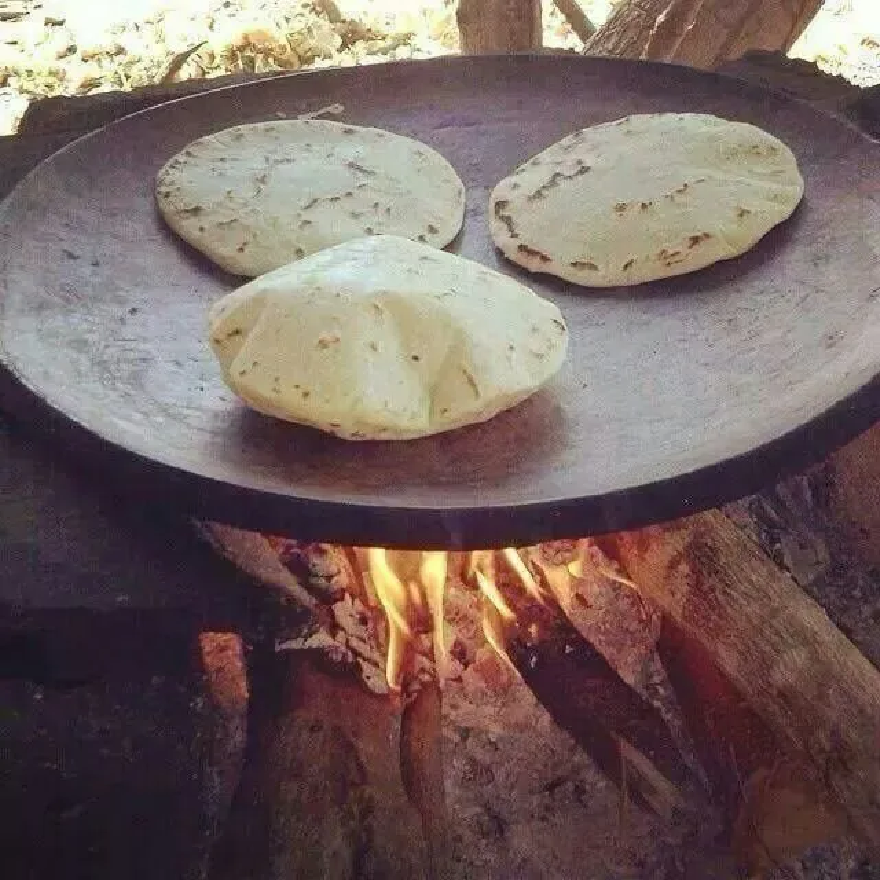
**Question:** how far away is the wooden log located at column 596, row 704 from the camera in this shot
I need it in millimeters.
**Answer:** ~743 mm.

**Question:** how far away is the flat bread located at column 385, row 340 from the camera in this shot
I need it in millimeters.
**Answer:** ~670 mm.

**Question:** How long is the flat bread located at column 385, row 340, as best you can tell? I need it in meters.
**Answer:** ~0.157 m.

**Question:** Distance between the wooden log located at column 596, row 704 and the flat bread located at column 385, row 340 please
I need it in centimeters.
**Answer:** ~21.4 cm.

